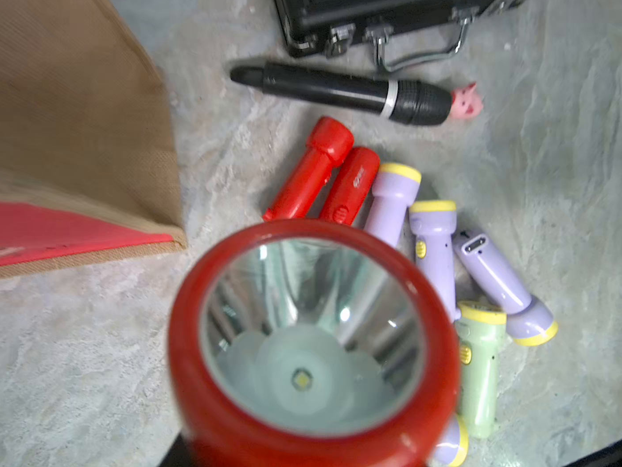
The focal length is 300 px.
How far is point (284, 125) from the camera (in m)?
0.337
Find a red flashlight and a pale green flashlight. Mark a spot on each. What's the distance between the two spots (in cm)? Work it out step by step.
Red flashlight: pixel (360, 167), depth ≈ 30.9 cm
Pale green flashlight: pixel (481, 324), depth ≈ 30.4 cm
Difference across the image ≈ 19.4 cm
Depth difference = 30.9 − 30.4 = 0.5 cm
Distance = √(difference across the image² + depth difference²) = √(19.4² + 0.5²) = 19.4 cm
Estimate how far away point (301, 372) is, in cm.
9.2
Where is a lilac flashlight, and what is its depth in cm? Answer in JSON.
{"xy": [531, 324], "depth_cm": 30.8}
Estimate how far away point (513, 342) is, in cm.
34.3
